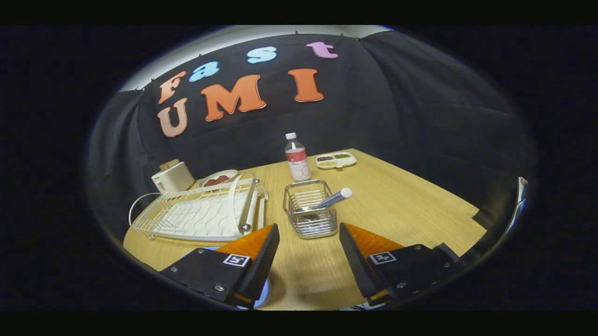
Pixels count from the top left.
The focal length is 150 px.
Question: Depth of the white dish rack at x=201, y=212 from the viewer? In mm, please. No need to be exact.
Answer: 385 millimeters

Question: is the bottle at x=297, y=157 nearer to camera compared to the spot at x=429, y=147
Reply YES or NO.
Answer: YES

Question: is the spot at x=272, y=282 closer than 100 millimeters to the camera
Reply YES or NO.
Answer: NO

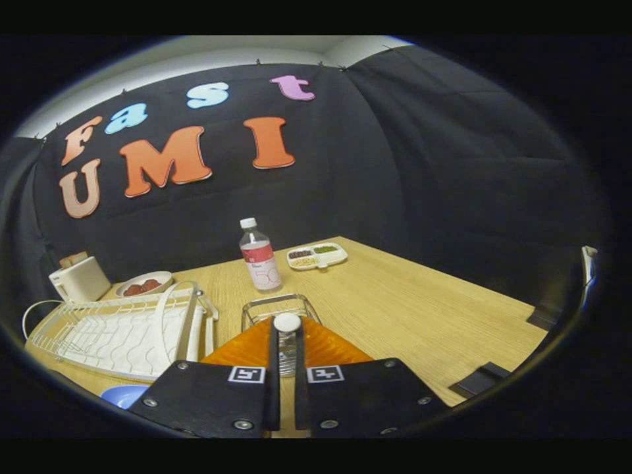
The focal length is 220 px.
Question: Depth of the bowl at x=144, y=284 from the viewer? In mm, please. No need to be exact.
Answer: 473 millimeters

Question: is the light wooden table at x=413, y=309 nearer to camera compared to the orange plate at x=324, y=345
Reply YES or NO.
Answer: NO

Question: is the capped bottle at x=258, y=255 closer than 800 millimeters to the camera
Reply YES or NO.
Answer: YES

